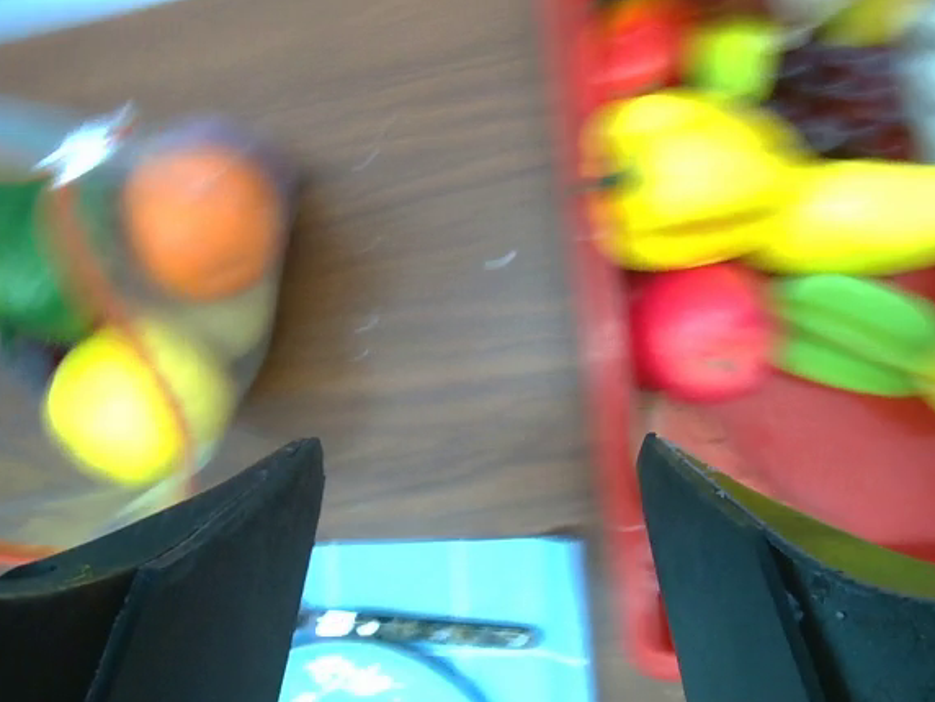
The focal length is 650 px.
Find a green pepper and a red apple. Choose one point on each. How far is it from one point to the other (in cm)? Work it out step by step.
Green pepper: pixel (8, 292), depth ≈ 25.3 cm
Red apple: pixel (698, 321), depth ≈ 30.9 cm
Difference across the image ≈ 29.2 cm
Depth difference = 30.9 − 25.3 = 5.6 cm
Total distance = √(difference across the image² + depth difference²) = √(29.2² + 5.6²) = 29.7 cm
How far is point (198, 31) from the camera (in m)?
0.434
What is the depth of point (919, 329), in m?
0.326
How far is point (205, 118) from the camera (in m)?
0.432
